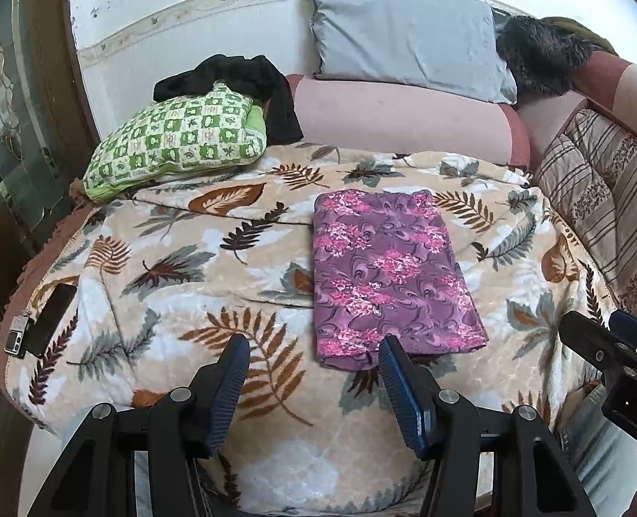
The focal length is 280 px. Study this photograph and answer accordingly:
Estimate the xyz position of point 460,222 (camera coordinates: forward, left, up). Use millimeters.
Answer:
(513, -283, 75)

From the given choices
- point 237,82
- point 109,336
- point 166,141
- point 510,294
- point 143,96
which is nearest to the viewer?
point 109,336

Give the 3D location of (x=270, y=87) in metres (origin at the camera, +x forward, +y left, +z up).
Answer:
(0.665, 0.128, 0.470)

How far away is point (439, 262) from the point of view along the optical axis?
390mm

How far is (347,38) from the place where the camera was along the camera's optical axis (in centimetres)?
62.3

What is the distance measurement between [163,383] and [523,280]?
1.850 ft

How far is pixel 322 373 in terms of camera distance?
0.999 feet

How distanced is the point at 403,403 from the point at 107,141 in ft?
2.780

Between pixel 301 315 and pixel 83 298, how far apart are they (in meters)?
0.347

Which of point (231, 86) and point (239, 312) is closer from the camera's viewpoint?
point (239, 312)

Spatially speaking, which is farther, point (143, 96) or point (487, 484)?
point (143, 96)

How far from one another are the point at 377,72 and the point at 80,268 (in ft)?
2.920

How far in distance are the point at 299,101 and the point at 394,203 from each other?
0.433m

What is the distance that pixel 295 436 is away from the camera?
252mm

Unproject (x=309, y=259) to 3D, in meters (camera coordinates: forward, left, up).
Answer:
(0.443, 0.014, -0.002)

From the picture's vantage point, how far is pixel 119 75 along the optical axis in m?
0.768

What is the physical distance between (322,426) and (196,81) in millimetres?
791

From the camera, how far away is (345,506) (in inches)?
8.25

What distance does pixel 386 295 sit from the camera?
0.347 metres

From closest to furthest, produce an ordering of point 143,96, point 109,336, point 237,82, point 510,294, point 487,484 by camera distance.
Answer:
point 487,484 → point 109,336 → point 510,294 → point 237,82 → point 143,96

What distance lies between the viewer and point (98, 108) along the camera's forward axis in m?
0.814

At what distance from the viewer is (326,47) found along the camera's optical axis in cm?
64.5

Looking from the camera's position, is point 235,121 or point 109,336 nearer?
point 109,336
